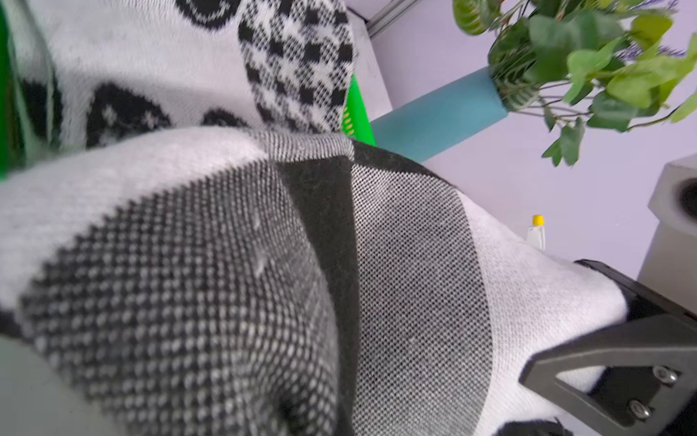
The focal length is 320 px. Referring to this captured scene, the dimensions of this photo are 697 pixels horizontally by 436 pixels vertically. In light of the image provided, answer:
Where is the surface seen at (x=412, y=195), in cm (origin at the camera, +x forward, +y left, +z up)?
(16.4, -3.0, 1.0)

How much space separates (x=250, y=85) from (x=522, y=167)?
1.996ft

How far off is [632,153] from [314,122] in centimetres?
58.8

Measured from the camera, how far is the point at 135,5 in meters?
0.20

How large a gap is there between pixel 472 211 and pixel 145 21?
0.778 feet

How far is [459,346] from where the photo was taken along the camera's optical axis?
15.1 centimetres

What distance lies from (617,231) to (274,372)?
766 millimetres

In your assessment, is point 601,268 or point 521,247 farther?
point 601,268

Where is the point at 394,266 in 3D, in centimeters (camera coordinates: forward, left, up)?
(15.1, -1.9, -2.0)

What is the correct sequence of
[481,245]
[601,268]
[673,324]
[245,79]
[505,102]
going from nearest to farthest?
[481,245] → [673,324] → [601,268] → [245,79] → [505,102]

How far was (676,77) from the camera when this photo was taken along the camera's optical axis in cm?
33.6

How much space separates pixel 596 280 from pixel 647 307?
3.2 centimetres

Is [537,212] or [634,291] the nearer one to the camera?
[634,291]

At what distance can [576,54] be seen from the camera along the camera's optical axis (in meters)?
0.31

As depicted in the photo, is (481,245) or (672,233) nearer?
(481,245)

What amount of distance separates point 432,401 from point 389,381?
21mm

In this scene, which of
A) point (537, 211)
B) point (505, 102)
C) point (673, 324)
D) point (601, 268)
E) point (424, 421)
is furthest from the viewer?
point (537, 211)

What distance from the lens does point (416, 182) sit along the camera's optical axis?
167mm

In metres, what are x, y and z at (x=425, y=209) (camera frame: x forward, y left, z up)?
(0.165, -0.036, 0.004)

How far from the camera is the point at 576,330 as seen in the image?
188mm

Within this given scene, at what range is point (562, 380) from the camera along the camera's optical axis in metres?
0.19

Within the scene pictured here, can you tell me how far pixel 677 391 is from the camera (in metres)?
0.19

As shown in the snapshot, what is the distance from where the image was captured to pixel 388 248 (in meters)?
0.15
